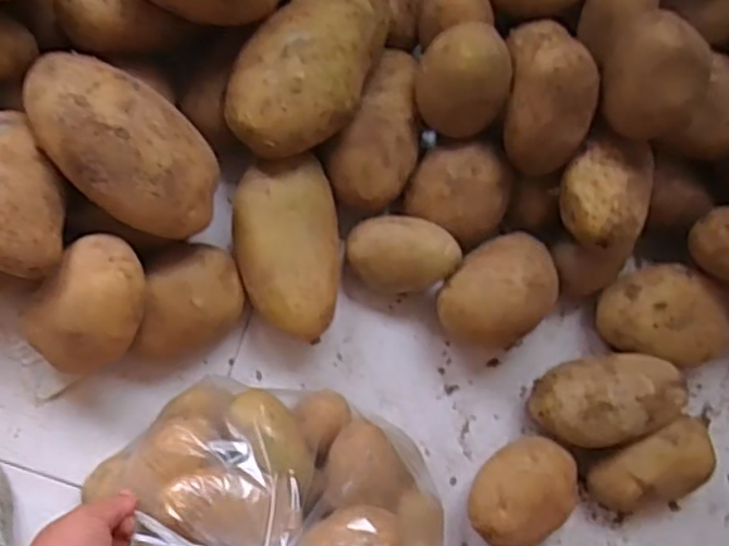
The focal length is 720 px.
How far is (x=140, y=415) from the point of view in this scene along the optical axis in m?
0.646

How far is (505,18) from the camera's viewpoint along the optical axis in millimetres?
715

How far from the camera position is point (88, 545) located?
0.396 metres

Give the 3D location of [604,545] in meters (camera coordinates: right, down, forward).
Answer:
(0.230, 0.268, 0.725)

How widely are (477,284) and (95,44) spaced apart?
1.273 ft

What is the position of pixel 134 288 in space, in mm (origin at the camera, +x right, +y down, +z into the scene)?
(-188, 13, 561)

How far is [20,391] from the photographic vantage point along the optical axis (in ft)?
2.065

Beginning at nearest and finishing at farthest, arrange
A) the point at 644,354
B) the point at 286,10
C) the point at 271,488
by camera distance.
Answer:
the point at 271,488
the point at 286,10
the point at 644,354

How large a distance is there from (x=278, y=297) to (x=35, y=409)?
255 mm

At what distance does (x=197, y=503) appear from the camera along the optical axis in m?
0.486

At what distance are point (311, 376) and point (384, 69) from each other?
0.976ft

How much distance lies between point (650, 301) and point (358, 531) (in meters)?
0.362

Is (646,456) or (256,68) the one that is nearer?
(256,68)

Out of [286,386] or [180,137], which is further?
[286,386]

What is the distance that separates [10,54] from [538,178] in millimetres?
477

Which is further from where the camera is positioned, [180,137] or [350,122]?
[350,122]

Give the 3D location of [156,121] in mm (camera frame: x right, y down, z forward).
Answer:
(-166, -120, 558)

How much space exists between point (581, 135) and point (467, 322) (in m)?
0.187

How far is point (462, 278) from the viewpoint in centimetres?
66.7

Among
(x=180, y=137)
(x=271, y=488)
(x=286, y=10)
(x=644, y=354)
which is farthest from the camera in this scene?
(x=644, y=354)

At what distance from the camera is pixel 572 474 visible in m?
0.675

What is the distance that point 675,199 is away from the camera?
2.446 ft

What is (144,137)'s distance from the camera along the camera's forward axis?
55.1 centimetres
